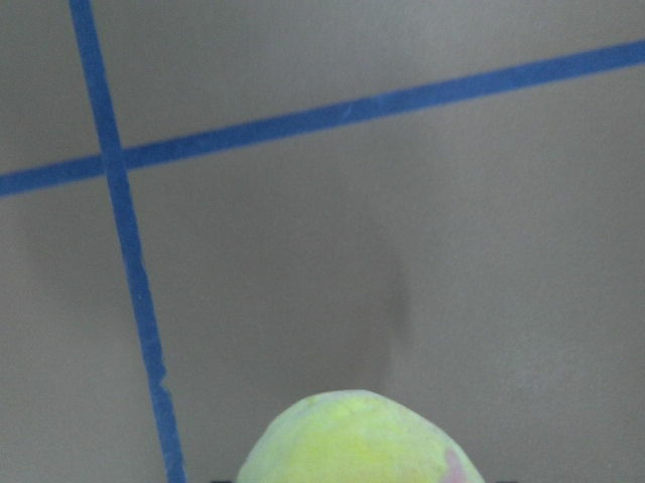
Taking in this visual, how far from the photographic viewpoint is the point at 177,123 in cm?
21.2

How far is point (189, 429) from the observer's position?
0.219m

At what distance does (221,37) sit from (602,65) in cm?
16.8

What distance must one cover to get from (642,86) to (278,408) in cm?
21.7

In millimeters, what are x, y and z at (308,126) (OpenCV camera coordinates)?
(-6, -51, 209)

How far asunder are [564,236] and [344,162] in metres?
0.104

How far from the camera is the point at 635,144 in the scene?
0.203 m

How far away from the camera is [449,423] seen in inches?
8.40

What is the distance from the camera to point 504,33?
0.203 meters

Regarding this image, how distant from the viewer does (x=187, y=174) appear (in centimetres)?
21.3

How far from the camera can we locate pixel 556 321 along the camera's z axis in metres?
0.209

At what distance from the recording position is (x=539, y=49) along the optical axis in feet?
0.664

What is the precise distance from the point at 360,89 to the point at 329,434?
0.143m

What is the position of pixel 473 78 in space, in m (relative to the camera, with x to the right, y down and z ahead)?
(0.066, -0.071, 0.205)

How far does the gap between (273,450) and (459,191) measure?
0.131 meters

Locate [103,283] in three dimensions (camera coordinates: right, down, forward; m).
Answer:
(-0.103, 0.020, 0.218)

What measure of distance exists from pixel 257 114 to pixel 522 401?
17.8 cm

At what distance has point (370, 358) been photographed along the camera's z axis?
213 millimetres
